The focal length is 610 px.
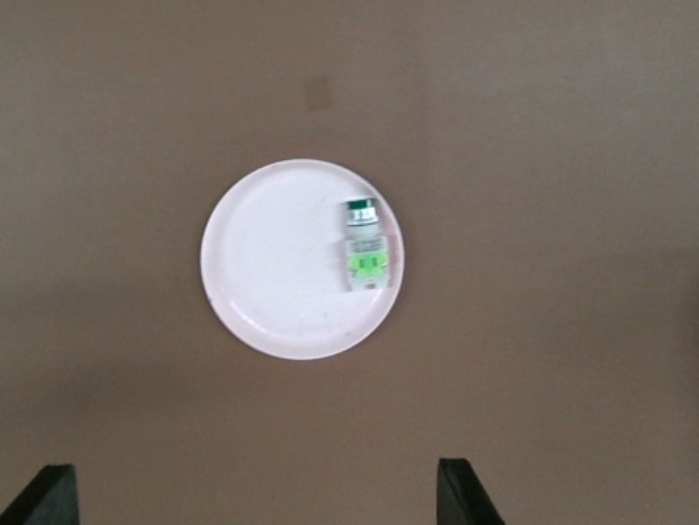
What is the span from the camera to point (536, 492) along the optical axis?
622 millimetres

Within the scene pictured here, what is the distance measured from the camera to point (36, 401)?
1.874 feet

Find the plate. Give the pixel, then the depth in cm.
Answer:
(264, 269), 56.8 cm

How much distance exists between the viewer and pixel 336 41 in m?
0.543

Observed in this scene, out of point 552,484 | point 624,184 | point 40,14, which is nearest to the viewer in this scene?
point 40,14

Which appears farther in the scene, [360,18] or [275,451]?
[275,451]

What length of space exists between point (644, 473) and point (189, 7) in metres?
0.623

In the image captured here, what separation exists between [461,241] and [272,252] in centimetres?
17.6

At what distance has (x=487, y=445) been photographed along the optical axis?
61.1cm

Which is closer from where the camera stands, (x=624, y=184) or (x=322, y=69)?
(x=322, y=69)

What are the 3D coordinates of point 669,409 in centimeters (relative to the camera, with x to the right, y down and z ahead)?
(31.0, 14.2, 61.9)

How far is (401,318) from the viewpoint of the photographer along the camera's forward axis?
58.5 centimetres

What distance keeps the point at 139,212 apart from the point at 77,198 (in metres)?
0.059

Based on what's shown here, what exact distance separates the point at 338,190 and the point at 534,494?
357 mm

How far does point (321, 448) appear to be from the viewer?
23.60 inches

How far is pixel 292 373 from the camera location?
0.586 metres

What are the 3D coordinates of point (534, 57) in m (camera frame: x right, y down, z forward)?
(0.167, -0.186, 0.558)

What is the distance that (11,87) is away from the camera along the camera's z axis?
52.6 cm
